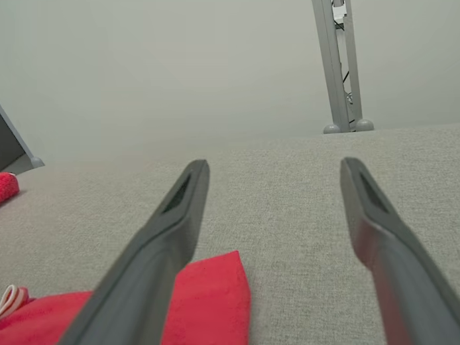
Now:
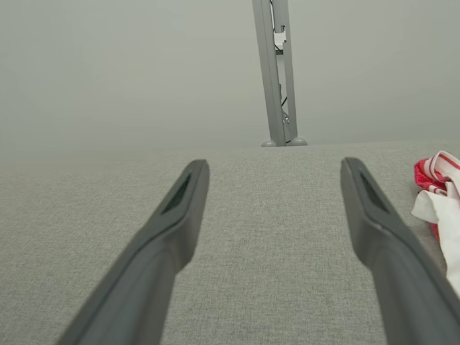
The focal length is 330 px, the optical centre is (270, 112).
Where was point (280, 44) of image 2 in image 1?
[339, 18]
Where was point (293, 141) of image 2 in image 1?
[357, 123]
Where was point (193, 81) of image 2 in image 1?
[250, 68]
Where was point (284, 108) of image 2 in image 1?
[346, 87]
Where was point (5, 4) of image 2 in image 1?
[68, 8]
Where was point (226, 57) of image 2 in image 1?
[282, 39]
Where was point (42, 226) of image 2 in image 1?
[115, 226]
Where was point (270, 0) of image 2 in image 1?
out of view
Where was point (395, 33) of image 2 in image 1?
out of view
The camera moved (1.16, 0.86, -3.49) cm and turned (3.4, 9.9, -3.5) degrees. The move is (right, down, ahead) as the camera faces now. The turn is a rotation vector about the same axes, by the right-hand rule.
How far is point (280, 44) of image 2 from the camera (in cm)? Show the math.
Same point in image 1: (339, 18)
Lens distortion: small
Corrected for the turn = (339, 18) rotated by (-3.4, -9.9, 3.5) degrees = (285, 43)
Parallax in x = 285 - 280 = 5 px, too small to triangulate
Depth by eye ~ 71.8 cm
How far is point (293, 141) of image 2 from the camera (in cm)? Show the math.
Same point in image 1: (357, 123)
Lens distortion: small
Corrected for the turn = (357, 123) rotated by (-3.4, -9.9, 3.5) degrees = (297, 146)
Parallax in y = 146 - 141 = 5 px, too small to triangulate
Depth by eye ~ 79.9 cm
